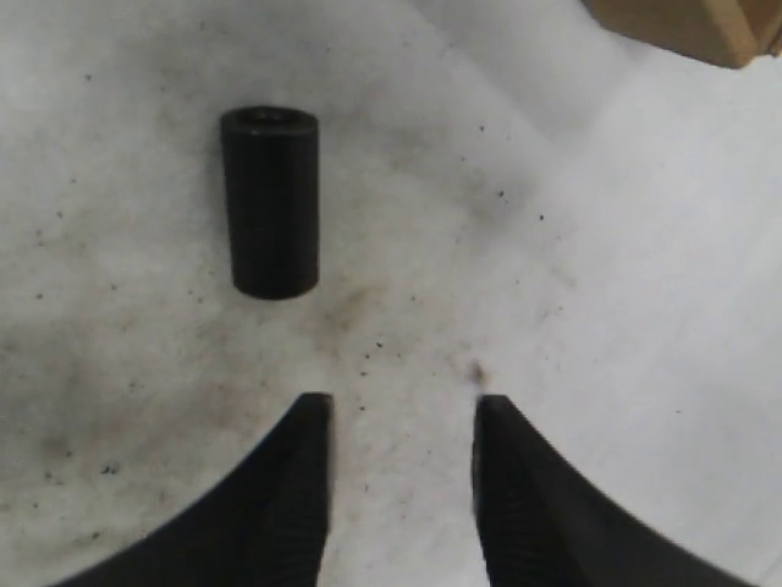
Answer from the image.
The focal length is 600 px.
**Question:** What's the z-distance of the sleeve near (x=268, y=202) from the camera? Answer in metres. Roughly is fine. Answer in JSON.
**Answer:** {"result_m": 0.11}

